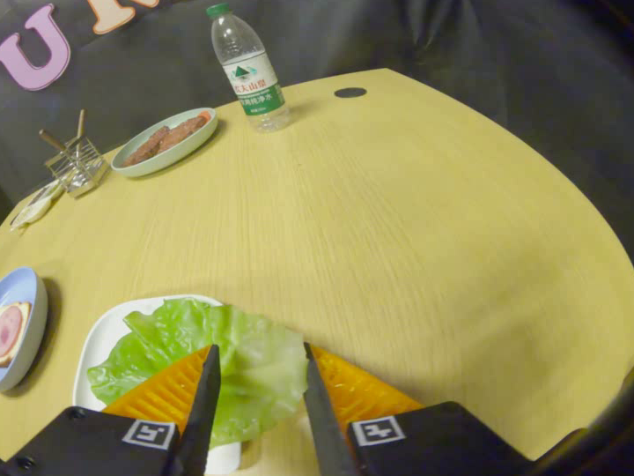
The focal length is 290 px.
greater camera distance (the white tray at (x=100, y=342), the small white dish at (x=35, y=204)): The small white dish
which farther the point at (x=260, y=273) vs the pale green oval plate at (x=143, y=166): The pale green oval plate at (x=143, y=166)
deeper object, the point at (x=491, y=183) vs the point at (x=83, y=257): The point at (x=83, y=257)
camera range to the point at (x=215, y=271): 9.1 inches
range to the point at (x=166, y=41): 19.6 inches
